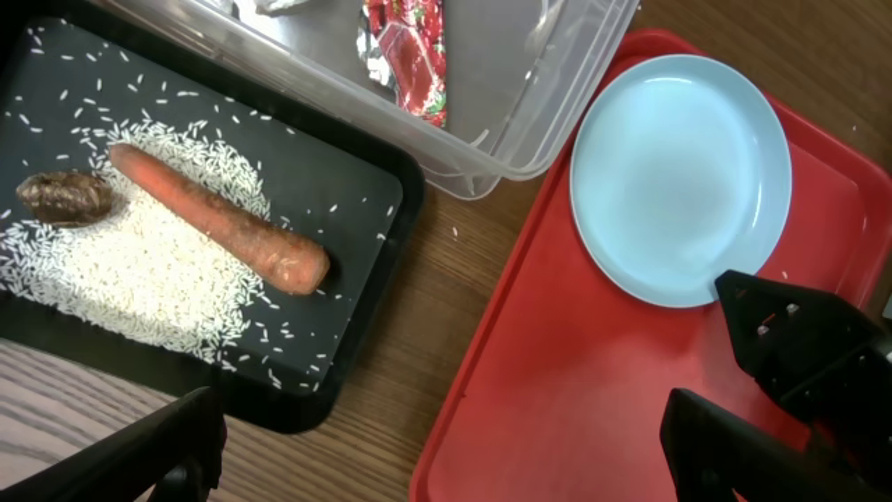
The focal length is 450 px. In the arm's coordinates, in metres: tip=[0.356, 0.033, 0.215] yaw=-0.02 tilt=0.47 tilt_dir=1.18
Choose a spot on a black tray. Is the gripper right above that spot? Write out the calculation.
Black tray: at (365, 301)
Going straight down, the gripper lands at: (388, 293)
Gap right in the picture ~ -0.015 m
Gap up in the picture ~ -0.004 m
Picture right, in the arm's axes = (cos(yaw), sin(yaw)) = (cos(-0.02), sin(-0.02)) = (1.000, -0.020)
Picture up, in the arm's axes = (-sin(yaw), cos(yaw)) = (0.020, 1.000)
Move = gap right * picture right + gap up * picture up = -0.015 * (1.000, -0.020) + (-0.004) * (0.020, 1.000) = (-0.015, -0.004) m
New position = tip + move = (0.356, 0.033) + (-0.015, -0.004) = (0.341, 0.029) m
Length of the move = sqrt((-0.015)**2 + (-0.004)**2) = 0.016 m
Lined up (within 0.02 m)? 0.016 < 0.02, so yes
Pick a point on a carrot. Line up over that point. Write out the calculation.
Carrot: at (223, 222)
Going straight down, the gripper lands at: (388, 293)
Gap right in the picture ~ -0.098 m
Gap up in the picture ~ 0.047 m
Picture right, in the arm's axes = (cos(yaw), sin(yaw)) = (cos(-0.02), sin(-0.02)) = (1.000, -0.020)
Picture up, in the arm's axes = (-sin(yaw), cos(yaw)) = (0.020, 1.000)
Move = gap right * picture right + gap up * picture up = -0.098 * (1.000, -0.020) + 0.047 * (0.020, 1.000) = (-0.097, 0.049) m
New position = tip + move = (0.356, 0.033) + (-0.097, 0.049) = (0.259, 0.082) m
Length of the move = sqrt((-0.097)**2 + 0.049**2) = 0.109 m
Lined up before the move (within 0.02 m)? 0.109 >= 0.02, so no
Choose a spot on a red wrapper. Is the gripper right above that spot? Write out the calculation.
Red wrapper: at (411, 50)
Going straight down, the gripper lands at: (388, 293)
Gap right in the picture ~ 0.014 m
Gap up in the picture ~ 0.160 m
Picture right, in the arm's axes = (cos(yaw), sin(yaw)) = (cos(-0.02), sin(-0.02)) = (1.000, -0.020)
Picture up, in the arm's axes = (-sin(yaw), cos(yaw)) = (0.020, 1.000)
Move = gap right * picture right + gap up * picture up = 0.014 * (1.000, -0.020) + 0.160 * (0.020, 1.000) = (0.017, 0.160) m
New position = tip + move = (0.356, 0.033) + (0.017, 0.160) = (0.373, 0.193) m
Length of the move = sqrt(0.017**2 + 0.160**2) = 0.161 m
Lined up (within 0.02 m)? 0.161 >= 0.02, so no
